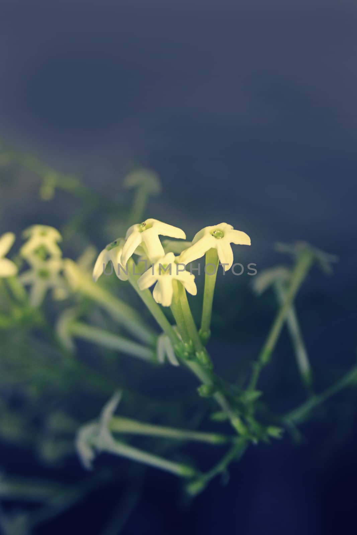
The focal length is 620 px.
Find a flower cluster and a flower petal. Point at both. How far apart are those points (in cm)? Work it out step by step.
Flower cluster: at (167, 256), depth ≈ 8.0 cm
Flower petal: at (197, 249), depth ≈ 8.1 cm
Difference in the image plane ≈ 0.4 cm
Depth difference = 8.1 − 8.0 = 0.1 cm
Straight-line distance = √(difference in the image plane² + depth difference²) = √(0.4² + 0.1²) = 0.4 cm
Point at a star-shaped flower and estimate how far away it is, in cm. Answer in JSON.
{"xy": [216, 242], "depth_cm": 8.2}
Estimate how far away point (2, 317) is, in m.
0.115
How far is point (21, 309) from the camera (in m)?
0.118
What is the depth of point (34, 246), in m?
0.111
